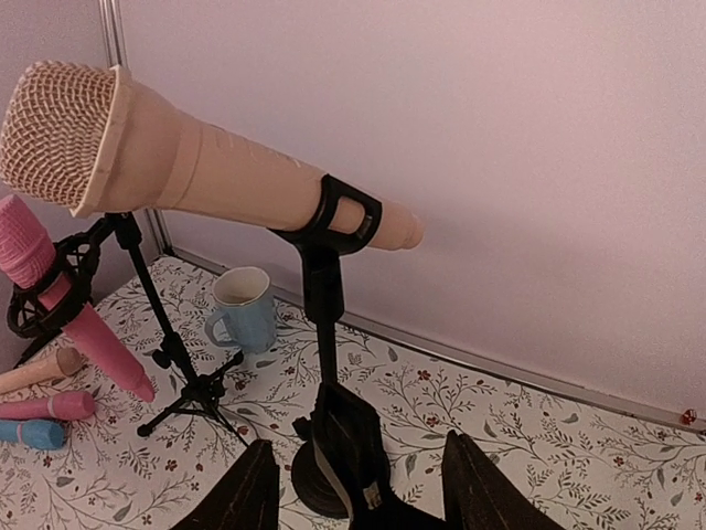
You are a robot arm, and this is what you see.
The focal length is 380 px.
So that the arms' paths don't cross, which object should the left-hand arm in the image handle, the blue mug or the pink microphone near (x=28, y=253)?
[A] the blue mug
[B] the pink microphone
[B] the pink microphone
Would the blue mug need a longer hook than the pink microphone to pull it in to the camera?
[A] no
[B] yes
[B] yes
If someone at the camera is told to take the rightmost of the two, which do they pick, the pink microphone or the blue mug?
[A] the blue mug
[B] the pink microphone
[A] the blue mug
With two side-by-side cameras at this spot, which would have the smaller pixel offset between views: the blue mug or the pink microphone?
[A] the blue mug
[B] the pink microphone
[A] the blue mug
